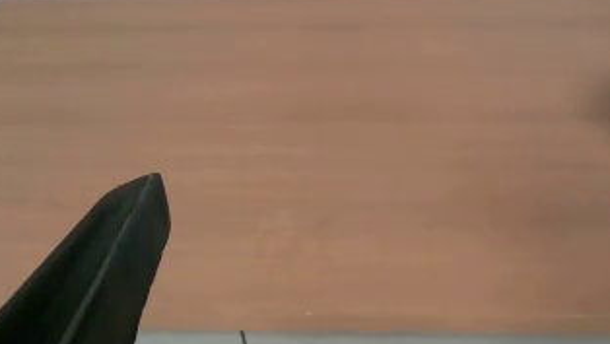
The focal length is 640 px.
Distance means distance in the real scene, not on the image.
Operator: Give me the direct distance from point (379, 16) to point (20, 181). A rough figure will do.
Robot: approx. 19 inches
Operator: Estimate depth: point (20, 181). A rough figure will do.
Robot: approx. 22 inches
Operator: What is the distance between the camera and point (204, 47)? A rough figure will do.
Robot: approx. 31 inches
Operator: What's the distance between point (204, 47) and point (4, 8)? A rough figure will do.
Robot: approx. 14 inches
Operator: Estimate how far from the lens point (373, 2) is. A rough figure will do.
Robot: approx. 34 inches
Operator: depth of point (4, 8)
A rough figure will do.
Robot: approx. 37 inches
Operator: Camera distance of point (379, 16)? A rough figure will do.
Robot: approx. 32 inches
